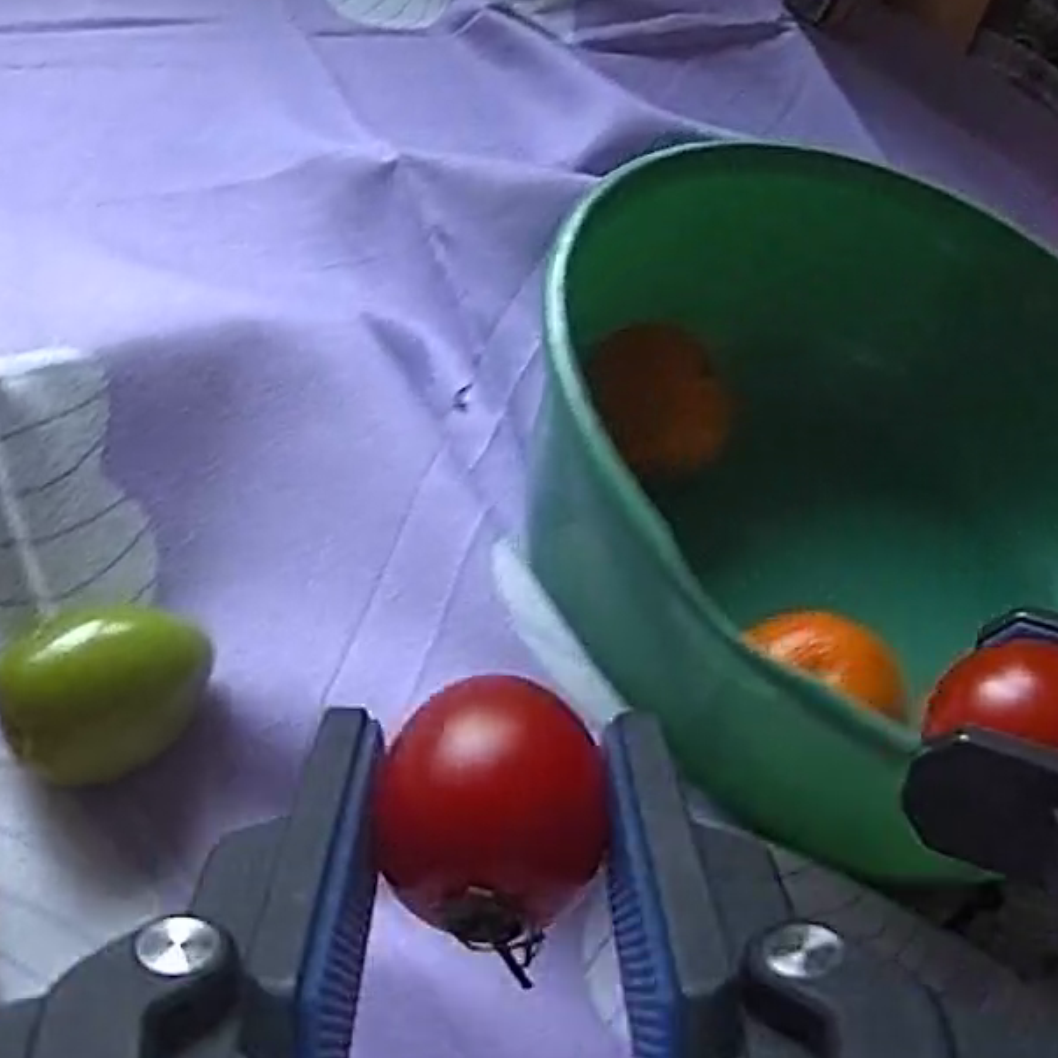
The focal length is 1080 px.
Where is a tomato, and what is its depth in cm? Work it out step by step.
Pixel: (495, 799)
Edges: (422, 916), (565, 701)
Size in the image = sqrt((565 - 422)^2 + (916 - 701)^2) = 258 px
True size: about 2.7 cm
Depth = focal length * true size / size in the image = 1080 * 2.7 / 258 = 11.3 cm
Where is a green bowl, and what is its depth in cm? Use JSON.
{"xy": [623, 623], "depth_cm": 19.8}
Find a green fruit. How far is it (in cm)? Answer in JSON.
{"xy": [97, 695], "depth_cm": 18.5}
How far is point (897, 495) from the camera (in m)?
0.309
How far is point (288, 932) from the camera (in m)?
0.083
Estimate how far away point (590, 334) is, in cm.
26.7
